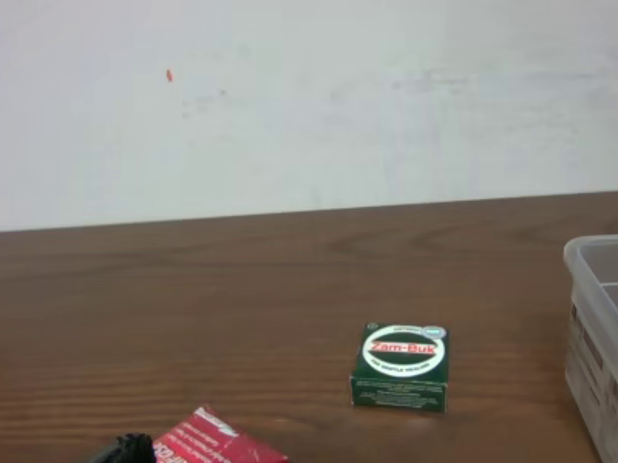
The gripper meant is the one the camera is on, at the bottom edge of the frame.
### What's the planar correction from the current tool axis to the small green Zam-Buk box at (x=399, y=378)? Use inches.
0.4 inches to the right, then 5.0 inches down

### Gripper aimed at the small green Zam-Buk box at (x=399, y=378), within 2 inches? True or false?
false

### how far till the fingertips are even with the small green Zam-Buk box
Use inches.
7.4 inches

